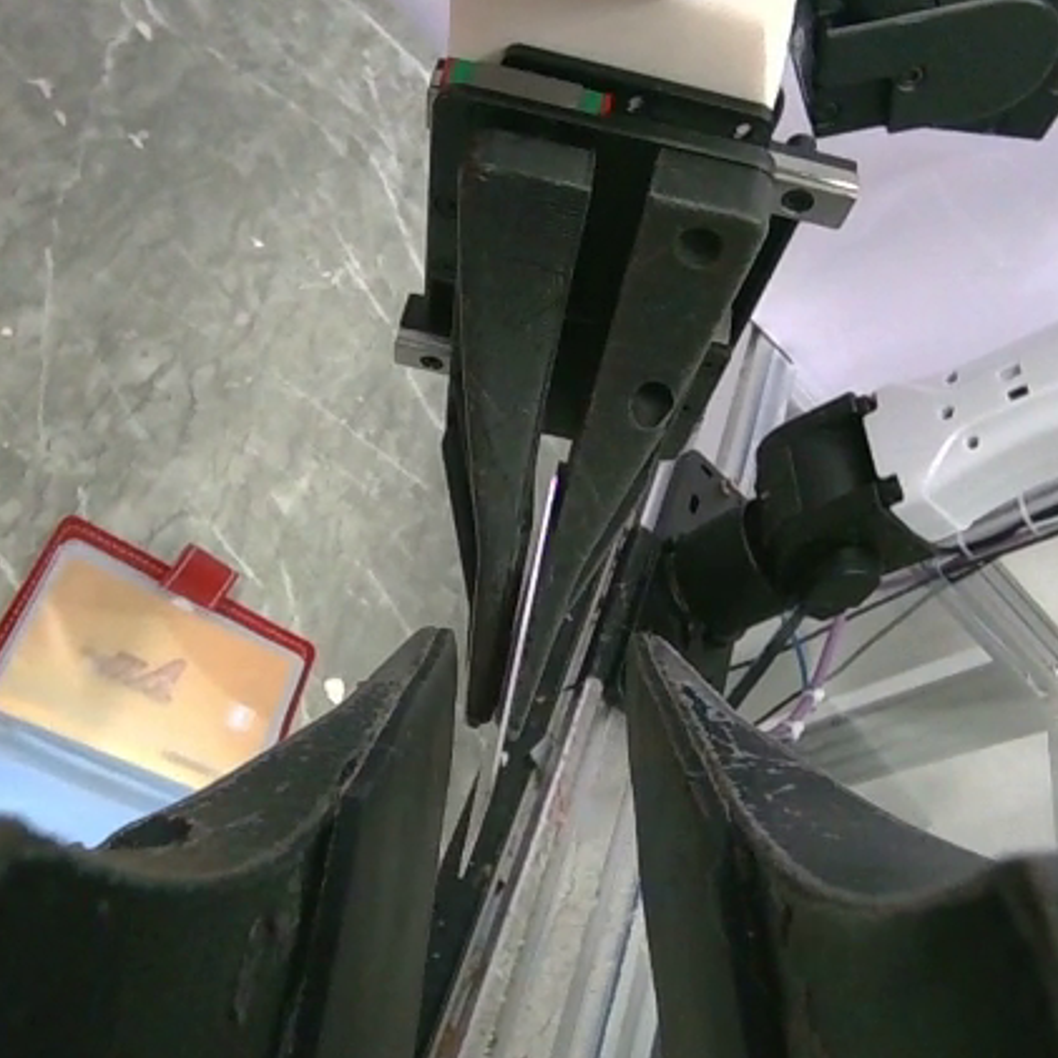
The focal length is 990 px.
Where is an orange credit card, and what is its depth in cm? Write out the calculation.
Pixel: (124, 669)
Opposite edges: (112, 754), (185, 600)
Span in the image = sqrt((185 - 112)^2 + (754 - 600)^2) = 170 px
Actual span: about 5.6 cm
Distance = focal length * actual span / span in the image = 990 * 5.6 / 170 = 32.6 cm
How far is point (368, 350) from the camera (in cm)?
48.0
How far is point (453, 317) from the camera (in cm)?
21.1
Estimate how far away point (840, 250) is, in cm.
71.1
